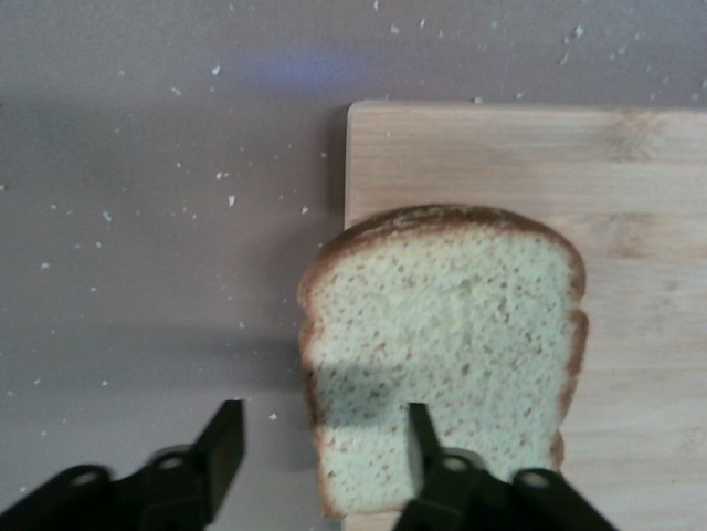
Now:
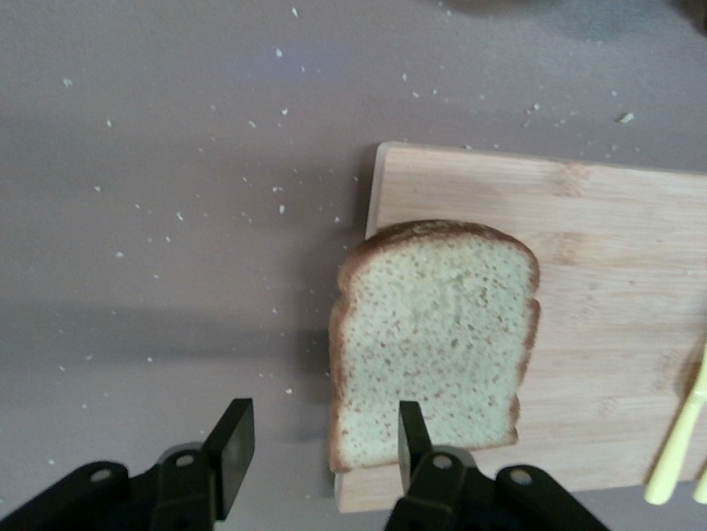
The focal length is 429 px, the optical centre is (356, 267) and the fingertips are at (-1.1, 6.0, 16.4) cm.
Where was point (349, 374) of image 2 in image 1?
[327, 408]
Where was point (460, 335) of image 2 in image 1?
[472, 360]
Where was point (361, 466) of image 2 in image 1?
[358, 512]
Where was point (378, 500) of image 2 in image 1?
out of view
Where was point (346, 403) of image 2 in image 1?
[328, 442]
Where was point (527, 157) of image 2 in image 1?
[565, 108]
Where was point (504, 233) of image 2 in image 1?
[530, 220]
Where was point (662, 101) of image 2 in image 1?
out of view
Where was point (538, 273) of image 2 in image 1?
[583, 274]
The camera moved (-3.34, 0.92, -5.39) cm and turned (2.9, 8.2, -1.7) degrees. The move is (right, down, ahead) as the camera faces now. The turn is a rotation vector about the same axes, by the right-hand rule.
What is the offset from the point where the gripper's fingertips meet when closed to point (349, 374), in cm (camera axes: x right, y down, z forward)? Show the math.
In image 1: (327, 408)
Lens distortion: small
With the camera's turn undone = (327, 408) rotated by (-2.9, -8.2, 1.7) degrees = (258, 434)
Parallax in x = 258 − 349 = -91 px
Pixels from centre = 258 − 356 = -98 px
Depth = (focal length × move right − pixels from centre × move ahead) ÷ parallax = (429 × (-3.34) − (-98) × (-5.39)) ÷ (-91) = (-1432.86 − 528.22) ÷ (-91) = -1961.08 ÷ (-91) = 21.6 cm
Right of the camera = (x − centre x) × depth ÷ focal length = (349 − 356) × 21.6 ÷ 429 = -0.4 cm
Down from the camera = (y − centre y) × depth ÷ focal length = (374 − 267) × 21.6 ÷ 429 = 5.4 cm
From the fingertips = (right, down, depth) − fingertips = (-0.4, 5.4, 21.6) − (-1.1, 6.0, 16.4) = (0.7, -0.6, 5.2) cm
If I closed now, would that point be between the fingertips? no
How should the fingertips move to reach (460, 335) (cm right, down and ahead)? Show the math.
In image 1: (472, 360)
Lens distortion: small
With the camera's turn undone = (472, 360) rotated by (-2.9, -8.2, 1.7) degrees = (406, 383)
Parallax in x = 406 − 460 = -54 px
Pixels from centre = 406 − 356 = 50 px
Depth = (focal length × move right − pixels from centre × move ahead) ÷ parallax = (429 × (-3.34) − 50 × (-5.39)) ÷ (-54) = (-1432.86 − (-269.5)) ÷ (-54) = -1163.36 ÷ (-54) = 21.5 cm
Right of the camera = (x − centre x) × depth ÷ focal length = (460 − 356) × 21.5 ÷ 429 = 5.2 cm
Down from the camera = (y − centre y) × depth ÷ focal length = (335 − 267) × 21.5 ÷ 429 = 3.4 cm
From the fingertips = (right, down, depth) − fingertips = (5.2, 3.4, 21.5) − (-1.1, 6.0, 16.4) = (6.3, -2.6, 5.1) cm
If I closed now, would that point be between the fingertips? no
